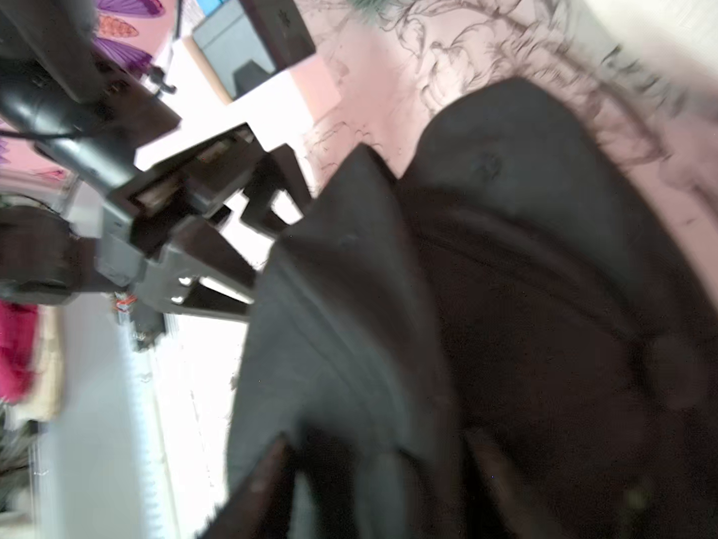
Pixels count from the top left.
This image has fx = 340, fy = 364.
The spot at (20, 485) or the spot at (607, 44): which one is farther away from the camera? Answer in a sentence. Of the spot at (20, 485) and the spot at (607, 44), the more distant from the viewpoint is the spot at (20, 485).
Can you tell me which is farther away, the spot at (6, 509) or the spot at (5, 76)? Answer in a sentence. Ranking the spot at (6, 509) and the spot at (5, 76) by depth, the farther comes out as the spot at (6, 509).
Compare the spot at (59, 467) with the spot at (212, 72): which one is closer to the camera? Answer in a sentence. Between the spot at (212, 72) and the spot at (59, 467), the nearer to the camera turns out to be the spot at (212, 72).
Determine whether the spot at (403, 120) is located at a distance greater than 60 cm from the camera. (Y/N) N
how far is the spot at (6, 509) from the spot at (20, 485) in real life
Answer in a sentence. The distance of the spot at (20, 485) from the spot at (6, 509) is about 6.2 cm.
